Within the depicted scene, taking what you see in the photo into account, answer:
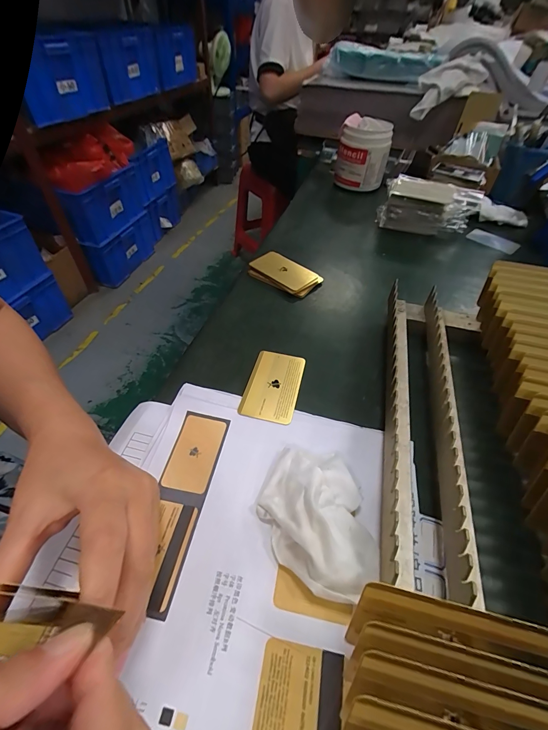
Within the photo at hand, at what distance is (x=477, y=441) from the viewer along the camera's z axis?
0.943 feet

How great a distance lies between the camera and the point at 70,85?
1188mm

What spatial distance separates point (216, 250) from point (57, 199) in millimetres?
805

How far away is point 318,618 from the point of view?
0.198m

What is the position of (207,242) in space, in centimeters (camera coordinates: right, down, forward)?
(-40.1, -73.8, 195.0)

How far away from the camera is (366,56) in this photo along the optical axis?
2.285 feet

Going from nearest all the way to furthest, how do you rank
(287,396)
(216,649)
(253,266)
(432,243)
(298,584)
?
(216,649) → (298,584) → (287,396) → (253,266) → (432,243)

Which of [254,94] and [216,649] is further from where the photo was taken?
[254,94]

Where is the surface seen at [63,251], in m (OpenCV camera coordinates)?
(-0.938, -0.504, 1.435)

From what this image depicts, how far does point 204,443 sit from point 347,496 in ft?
0.403

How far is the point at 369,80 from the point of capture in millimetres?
727

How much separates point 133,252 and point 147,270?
0.122 metres

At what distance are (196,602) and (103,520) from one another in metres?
0.092

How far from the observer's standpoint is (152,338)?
4.589ft

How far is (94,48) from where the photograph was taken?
1.253 metres

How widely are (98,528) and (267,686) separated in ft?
0.426

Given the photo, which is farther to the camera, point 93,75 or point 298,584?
point 93,75

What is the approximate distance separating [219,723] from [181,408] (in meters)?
0.199

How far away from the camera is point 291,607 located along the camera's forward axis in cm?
20.1

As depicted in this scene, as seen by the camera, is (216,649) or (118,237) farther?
(118,237)

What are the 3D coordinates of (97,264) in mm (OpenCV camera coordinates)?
(-817, -463, 1492)

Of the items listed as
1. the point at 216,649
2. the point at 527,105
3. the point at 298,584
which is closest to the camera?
the point at 216,649

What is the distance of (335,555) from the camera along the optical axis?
0.198 m
